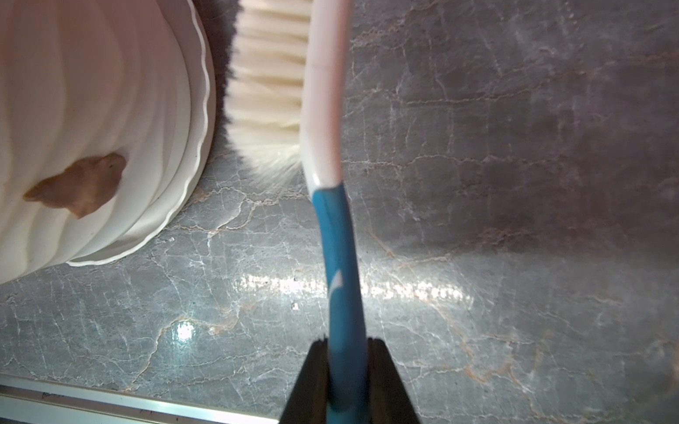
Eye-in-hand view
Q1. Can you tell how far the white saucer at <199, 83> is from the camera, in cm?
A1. Roughly 18.1 cm.

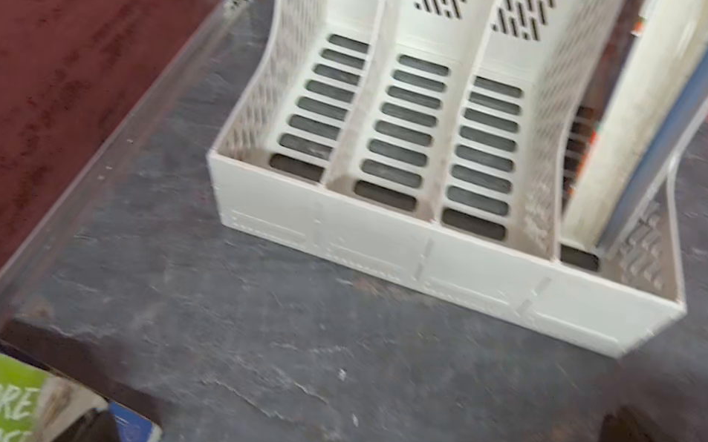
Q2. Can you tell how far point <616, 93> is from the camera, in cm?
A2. Roughly 30.1 cm.

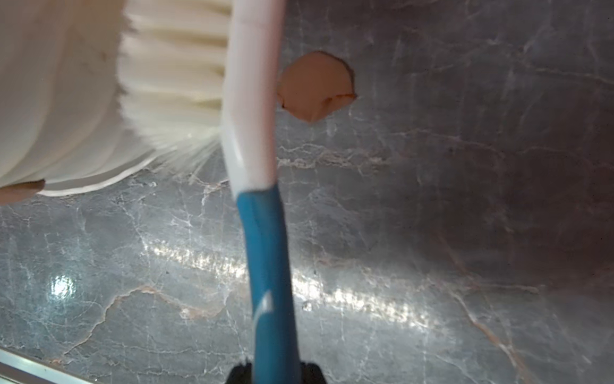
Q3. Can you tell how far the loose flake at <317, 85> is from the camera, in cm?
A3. Roughly 16.7 cm.

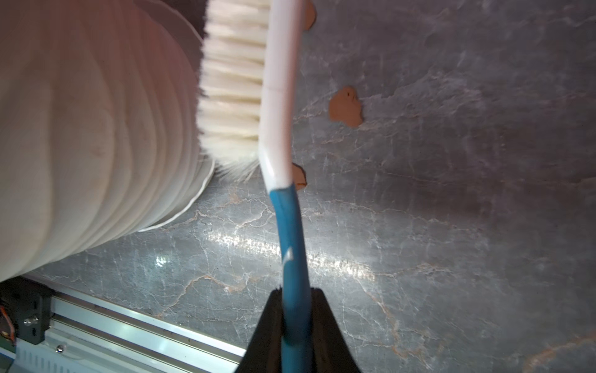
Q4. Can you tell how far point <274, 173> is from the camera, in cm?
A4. Roughly 7.2 cm.

